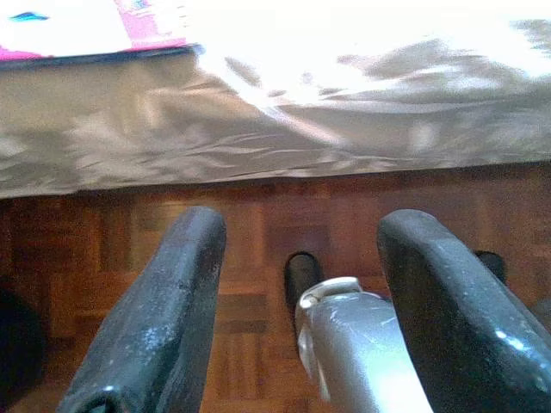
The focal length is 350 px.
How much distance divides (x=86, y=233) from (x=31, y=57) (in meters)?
0.512

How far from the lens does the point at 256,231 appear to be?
69.0 centimetres

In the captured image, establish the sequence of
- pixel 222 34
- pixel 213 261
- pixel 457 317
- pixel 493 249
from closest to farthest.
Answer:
1. pixel 457 317
2. pixel 213 261
3. pixel 222 34
4. pixel 493 249

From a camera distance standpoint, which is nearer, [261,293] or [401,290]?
[401,290]

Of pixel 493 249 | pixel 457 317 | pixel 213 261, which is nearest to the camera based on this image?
pixel 457 317

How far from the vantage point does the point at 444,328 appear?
67 millimetres

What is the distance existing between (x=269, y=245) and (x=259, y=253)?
0.024 m

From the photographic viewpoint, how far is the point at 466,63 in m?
0.285

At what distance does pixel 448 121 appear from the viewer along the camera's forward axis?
1.150 feet

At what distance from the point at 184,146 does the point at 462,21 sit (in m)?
0.270

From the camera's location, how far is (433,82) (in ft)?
0.971

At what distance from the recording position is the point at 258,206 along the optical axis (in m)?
0.690

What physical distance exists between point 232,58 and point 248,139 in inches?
3.71

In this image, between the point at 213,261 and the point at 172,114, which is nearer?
the point at 213,261

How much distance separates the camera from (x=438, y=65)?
0.287 metres

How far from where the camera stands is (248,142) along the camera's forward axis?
36.7 cm

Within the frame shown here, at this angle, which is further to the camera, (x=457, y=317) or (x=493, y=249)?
(x=493, y=249)

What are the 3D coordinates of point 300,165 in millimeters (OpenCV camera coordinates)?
(30, -51, 453)

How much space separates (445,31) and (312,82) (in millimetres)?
111

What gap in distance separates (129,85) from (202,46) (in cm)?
7.0

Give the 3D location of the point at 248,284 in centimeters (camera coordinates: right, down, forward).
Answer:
(-5.5, 15.5, 68.8)

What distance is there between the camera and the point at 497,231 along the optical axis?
67.0 centimetres

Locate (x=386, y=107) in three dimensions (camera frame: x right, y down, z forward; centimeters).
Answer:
(10.1, -9.0, 31.9)
